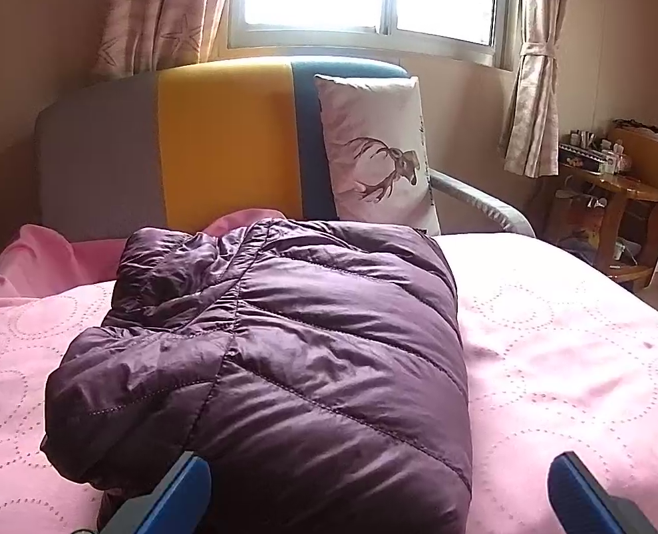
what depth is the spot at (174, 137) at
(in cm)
103.6 cm
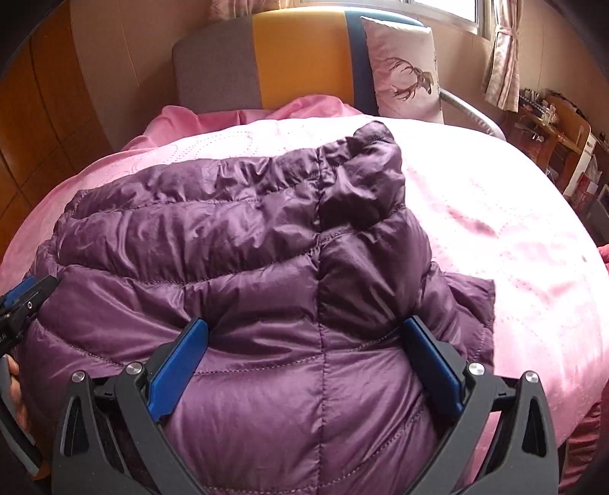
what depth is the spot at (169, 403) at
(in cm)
6.4 cm
